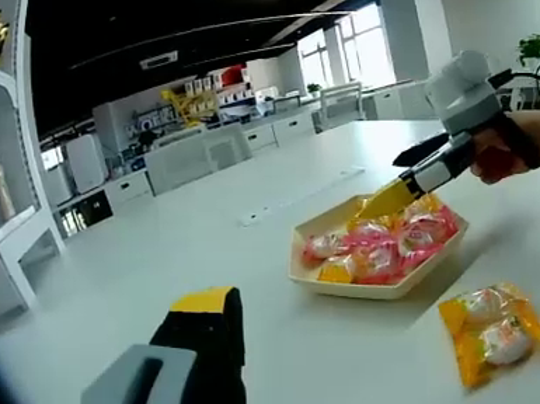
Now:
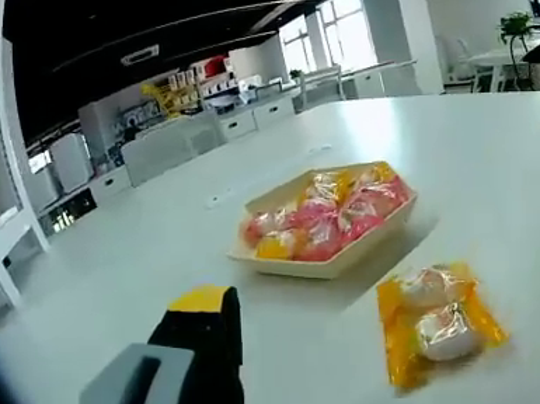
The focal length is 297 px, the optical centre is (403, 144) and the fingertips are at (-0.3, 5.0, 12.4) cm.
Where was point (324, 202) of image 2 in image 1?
[378, 229]
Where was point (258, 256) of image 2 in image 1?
[320, 279]
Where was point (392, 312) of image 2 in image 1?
[459, 326]
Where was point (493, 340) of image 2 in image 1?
out of view
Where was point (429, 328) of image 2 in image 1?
[493, 338]
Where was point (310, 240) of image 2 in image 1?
[372, 265]
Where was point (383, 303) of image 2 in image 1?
[449, 320]
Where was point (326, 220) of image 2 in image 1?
[385, 247]
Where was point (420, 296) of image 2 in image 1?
[482, 313]
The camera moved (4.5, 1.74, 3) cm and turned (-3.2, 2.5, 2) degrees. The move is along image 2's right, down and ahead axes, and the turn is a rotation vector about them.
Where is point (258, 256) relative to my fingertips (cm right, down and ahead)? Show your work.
Match in image 1: (320, 279)
Lens distortion: too large to triangulate
Depth by eye ~ 23.5 cm
Right of the camera ~ -13.2 cm
Down from the camera ~ 10.2 cm
From the fingertips = (right, down, depth) - fingertips = (-13.2, 10.2, 23.5) - (-0.3, 5.0, 12.4) = (-12.9, 5.2, 11.1) cm
Between the fingers? no
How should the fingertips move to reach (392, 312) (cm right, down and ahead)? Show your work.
Match in image 1: (459, 326)
Lens distortion: too large to triangulate
Depth by eye ~ 16.7 cm
Right of the camera ~ -0.7 cm
Down from the camera ~ 10.6 cm
From the fingertips = (right, down, depth) - fingertips = (-0.7, 10.6, 16.7) - (-0.3, 5.0, 12.4) = (-0.4, 5.6, 4.3) cm
Between the fingers? no
